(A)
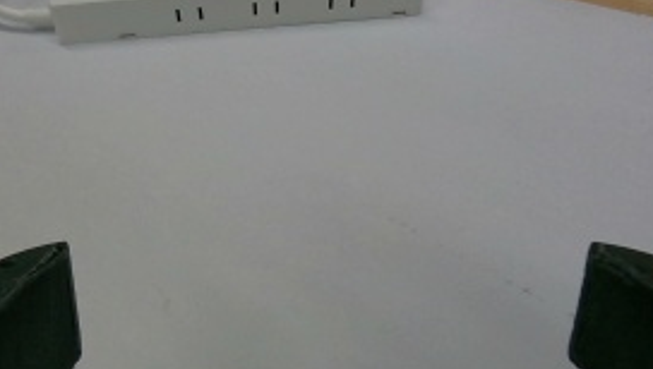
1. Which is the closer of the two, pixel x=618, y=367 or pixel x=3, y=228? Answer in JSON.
{"result": "pixel x=618, y=367"}
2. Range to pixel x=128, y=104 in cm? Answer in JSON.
{"result_cm": 25.1}
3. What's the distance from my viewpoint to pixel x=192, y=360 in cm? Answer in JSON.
{"result_cm": 15.1}
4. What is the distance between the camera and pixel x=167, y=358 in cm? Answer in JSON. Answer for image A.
{"result_cm": 15.1}
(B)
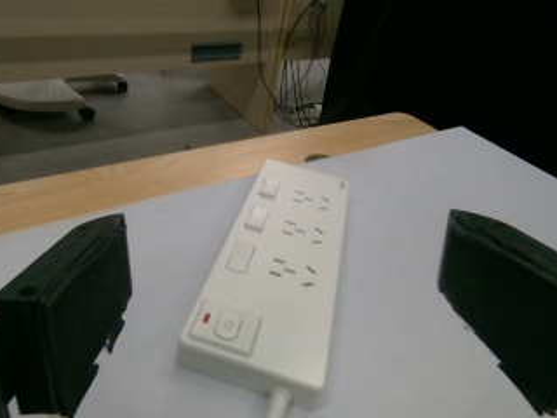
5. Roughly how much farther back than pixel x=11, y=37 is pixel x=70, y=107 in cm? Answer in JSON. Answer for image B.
{"result_cm": 47.8}
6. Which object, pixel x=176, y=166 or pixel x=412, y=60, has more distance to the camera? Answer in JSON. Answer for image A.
{"result": "pixel x=412, y=60"}
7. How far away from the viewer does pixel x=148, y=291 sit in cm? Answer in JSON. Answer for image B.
{"result_cm": 25.9}
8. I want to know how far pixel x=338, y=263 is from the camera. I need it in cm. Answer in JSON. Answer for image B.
{"result_cm": 28.2}
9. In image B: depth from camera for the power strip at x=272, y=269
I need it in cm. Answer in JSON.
{"result_cm": 26.4}
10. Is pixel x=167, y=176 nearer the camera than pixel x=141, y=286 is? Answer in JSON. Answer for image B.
{"result": false}
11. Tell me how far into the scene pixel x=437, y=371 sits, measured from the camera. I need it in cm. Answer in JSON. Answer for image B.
{"result_cm": 25.6}
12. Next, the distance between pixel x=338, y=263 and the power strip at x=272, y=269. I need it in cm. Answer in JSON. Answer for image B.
{"result_cm": 5.1}
